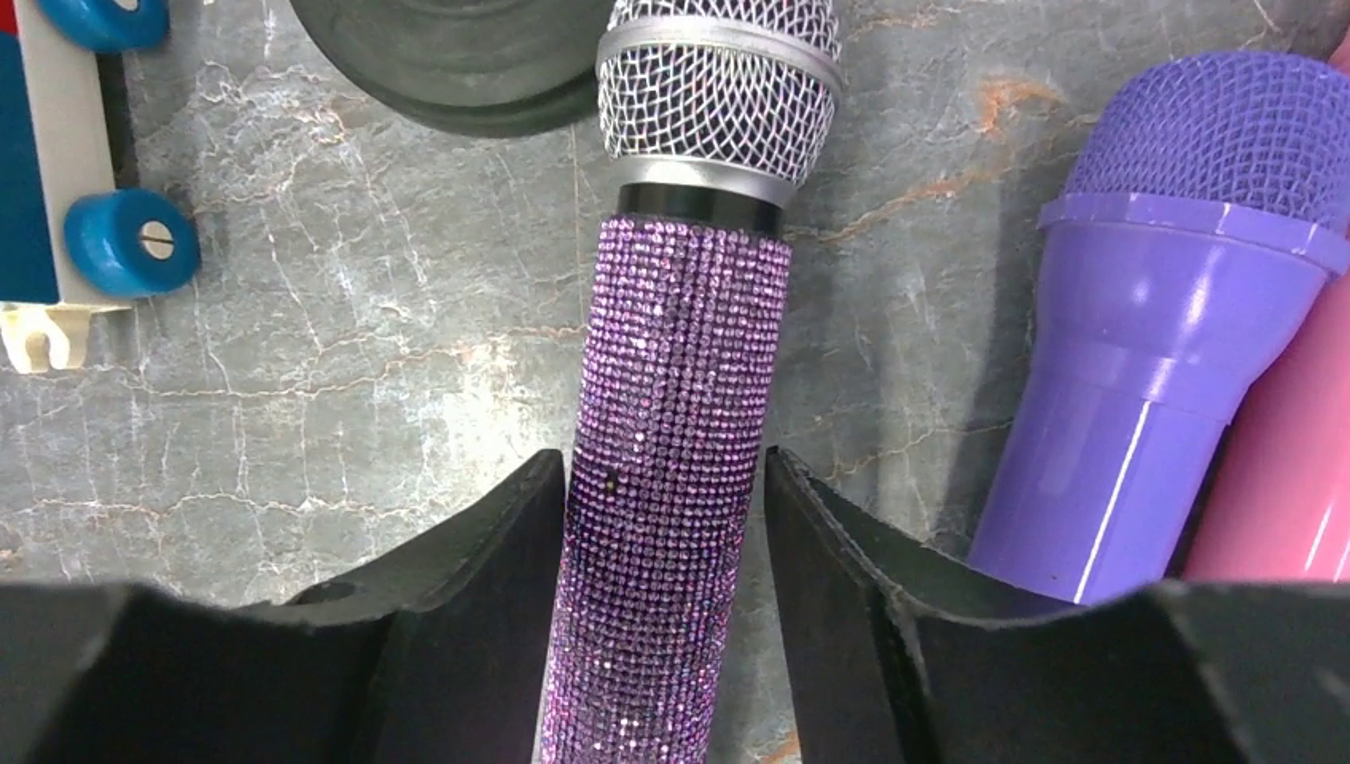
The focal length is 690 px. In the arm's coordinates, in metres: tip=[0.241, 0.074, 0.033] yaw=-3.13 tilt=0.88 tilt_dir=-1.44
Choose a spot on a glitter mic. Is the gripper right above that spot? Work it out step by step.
Glitter mic: pixel (685, 398)
Going straight down, the gripper lands at: (664, 461)
Error right in the image ≈ 0.007 m
Error up in the image ≈ 0.015 m
Image right, in the arm's axes = (cos(yaw), sin(yaw)) = (cos(-3.13), sin(-3.13)) = (-1.000, -0.012)
Image up, in the arm's axes = (-sin(yaw), cos(yaw)) = (0.012, -1.000)
Move = error right · image right + error up · image up = 0.007 · (-1.000, -0.012) + 0.015 · (0.012, -1.000) = (-0.007, -0.015) m
Target = tip + move = (0.241, 0.074) + (-0.007, -0.015) = (0.234, 0.059) m
Length of the move = √((-0.007)² + (-0.015)²) = 0.017 m
Lined up (within 0.02 m)? 0.017 < 0.02, so yes
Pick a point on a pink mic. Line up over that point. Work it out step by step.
Pink mic: pixel (1291, 462)
Going straight down, the gripper lands at: (664, 461)
Error right in the image ≈ 0.121 m
Error up in the image ≈ 0.003 m
Image right, in the arm's axes = (cos(yaw), sin(yaw)) = (cos(-3.13), sin(-3.13)) = (-1.000, -0.012)
Image up, in the arm's axes = (-sin(yaw), cos(yaw)) = (0.012, -1.000)
Move = error right · image right + error up · image up = 0.121 · (-1.000, -0.012) + 0.003 · (0.012, -1.000) = (-0.121, -0.004) m
Target = tip + move = (0.241, 0.074) + (-0.121, -0.004) = (0.120, 0.070) m
Length of the move = √((-0.121)² + (-0.004)²) = 0.121 m
Already lined up (within 0.02 m)? 0.121 ≥ 0.02, so no
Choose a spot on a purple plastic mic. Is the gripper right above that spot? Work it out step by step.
Purple plastic mic: pixel (1148, 352)
Going straight down, the gripper lands at: (664, 461)
Error right in the image ≈ 0.090 m
Error up in the image ≈ 0.023 m
Image right, in the arm's axes = (cos(yaw), sin(yaw)) = (cos(-3.13), sin(-3.13)) = (-1.000, -0.012)
Image up, in the arm's axes = (-sin(yaw), cos(yaw)) = (0.012, -1.000)
Move = error right · image right + error up · image up = 0.090 · (-1.000, -0.012) + 0.023 · (0.012, -1.000) = (-0.090, -0.024) m
Target = tip + move = (0.241, 0.074) + (-0.090, -0.024) = (0.151, 0.050) m
Length of the move = √((-0.090)² + (-0.024)²) = 0.093 m
Lined up (within 0.02 m)? 0.093 ≥ 0.02, so no
